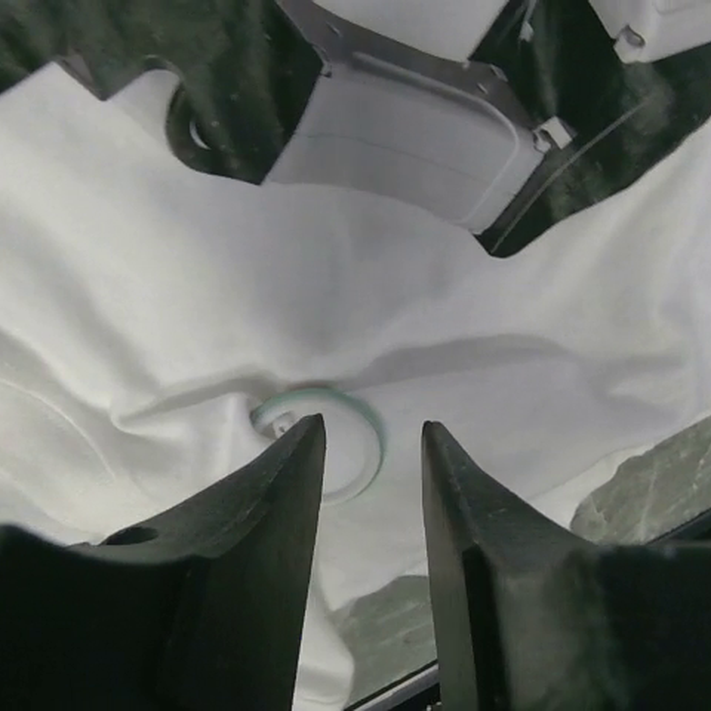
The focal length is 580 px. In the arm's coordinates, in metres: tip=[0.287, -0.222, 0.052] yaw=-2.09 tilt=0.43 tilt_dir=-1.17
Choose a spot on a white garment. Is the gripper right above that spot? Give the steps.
White garment: at (119, 295)
Where the gripper would land: (347, 361)
Error right in the image: about -0.060 m
Error up in the image: about 0.028 m
Image right, in the arm's axes = (cos(yaw), sin(yaw)) = (cos(-2.09), sin(-2.09)) = (-0.496, -0.868)
Image up, in the arm's axes = (-sin(yaw), cos(yaw)) = (0.868, -0.496)
Move = error right * image right + error up * image up = -0.060 * (-0.496, -0.868) + 0.028 * (0.868, -0.496) = (0.054, 0.038) m
Goal = tip + move = (0.287, -0.222) + (0.054, 0.038) = (0.341, -0.184) m
Distance to move = sqrt(0.054^2 + 0.038^2) = 0.066 m
Lined up (within 0.02 m)? 0.066 >= 0.02, so no
